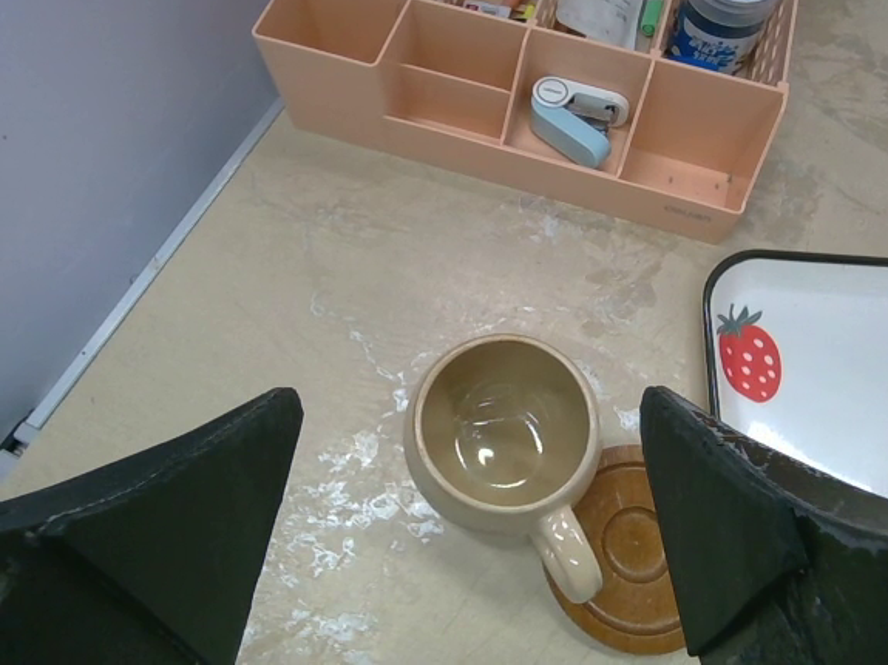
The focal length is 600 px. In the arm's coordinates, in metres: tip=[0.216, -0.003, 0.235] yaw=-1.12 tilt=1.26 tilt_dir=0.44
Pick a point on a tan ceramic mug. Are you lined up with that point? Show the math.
Tan ceramic mug: pixel (502, 432)
Going straight down, the gripper lands at: (478, 498)
Offset right in the picture ≈ 0.014 m
Offset up in the picture ≈ 0.038 m
Picture right, in the arm's axes = (cos(yaw), sin(yaw)) = (cos(-1.12), sin(-1.12)) = (0.436, -0.900)
Picture up, in the arm's axes = (-sin(yaw), cos(yaw)) = (0.900, 0.436)
Move = offset right × picture right + offset up × picture up = 0.014 × (0.436, -0.900) + 0.038 × (0.900, 0.436) = (0.040, 0.004) m
Target = tip + move = (0.216, -0.003) + (0.040, 0.004) = (0.256, 0.001) m
Distance to move = √(0.040² + 0.004²) = 0.040 m
Lined up (within 0.02 m)? 0.040 ≥ 0.02, so no
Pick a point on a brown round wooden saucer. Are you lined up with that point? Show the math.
Brown round wooden saucer: pixel (633, 617)
Going straight down, the gripper lands at: (478, 498)
Offset right in the picture ≈ 0.084 m
Offset up in the picture ≈ -0.062 m
Picture right, in the arm's axes = (cos(yaw), sin(yaw)) = (cos(-1.12), sin(-1.12)) = (0.436, -0.900)
Picture up, in the arm's axes = (-sin(yaw), cos(yaw)) = (0.900, 0.436)
Move = offset right × picture right + offset up × picture up = 0.084 × (0.436, -0.900) + (-0.062) × (0.900, 0.436) = (-0.019, -0.103) m
Target = tip + move = (0.216, -0.003) + (-0.019, -0.103) = (0.197, -0.106) m
Distance to move = √((-0.019)² + (-0.103)²) = 0.105 m
Lined up (within 0.02 m)? 0.105 ≥ 0.02, so no
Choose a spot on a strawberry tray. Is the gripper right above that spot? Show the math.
Strawberry tray: pixel (845, 360)
Going straight down, the gripper lands at: (478, 498)
Offset right in the picture ≈ 0.236 m
Offset up in the picture ≈ 0.084 m
Picture right, in the arm's axes = (cos(yaw), sin(yaw)) = (cos(-1.12), sin(-1.12)) = (0.436, -0.900)
Picture up, in the arm's axes = (-sin(yaw), cos(yaw)) = (0.900, 0.436)
Move = offset right × picture right + offset up × picture up = 0.236 × (0.436, -0.900) + 0.084 × (0.900, 0.436) = (0.178, -0.176) m
Target = tip + move = (0.216, -0.003) + (0.178, -0.176) = (0.394, -0.179) m
Distance to move = √(0.178² + (-0.176)²) = 0.250 m
Lined up (within 0.02 m)? 0.250 ≥ 0.02, so no
